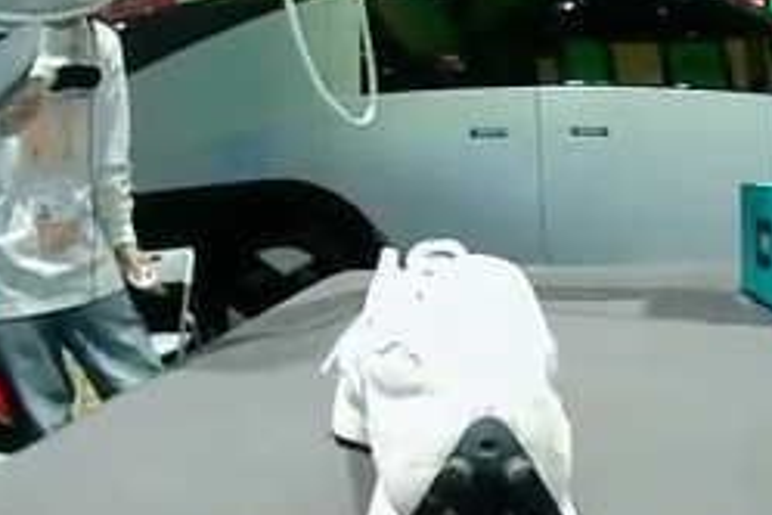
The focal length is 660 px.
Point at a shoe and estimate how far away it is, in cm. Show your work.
Location: (441, 370)
Opposite edges: (363, 449), (561, 410)
Size in pixels = sqrt((561 - 363)**2 + (449 - 410)**2) = 202 px
True size ~ 7.4 cm
Distance = focal length * true size / size in pixels = 660 * 7.4 / 202 = 24.2 cm
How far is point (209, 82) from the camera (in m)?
2.769
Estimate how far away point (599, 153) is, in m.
2.609
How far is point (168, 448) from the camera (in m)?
0.394
